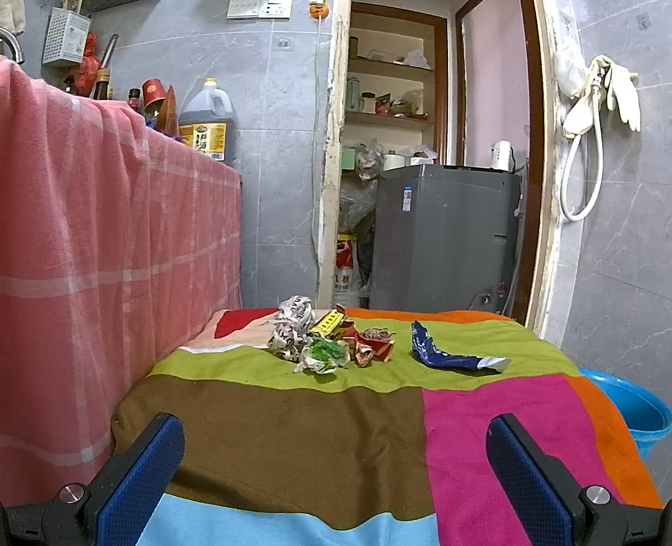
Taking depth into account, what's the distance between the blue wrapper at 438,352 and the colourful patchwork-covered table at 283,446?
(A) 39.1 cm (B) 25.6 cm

(B) 25.6 cm

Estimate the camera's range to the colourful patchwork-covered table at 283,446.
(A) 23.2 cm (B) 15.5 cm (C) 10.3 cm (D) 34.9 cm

(A) 23.2 cm

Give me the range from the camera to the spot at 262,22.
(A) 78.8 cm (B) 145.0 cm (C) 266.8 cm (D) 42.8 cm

(A) 78.8 cm

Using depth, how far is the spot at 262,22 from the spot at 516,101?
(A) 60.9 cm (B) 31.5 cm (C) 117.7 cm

(C) 117.7 cm

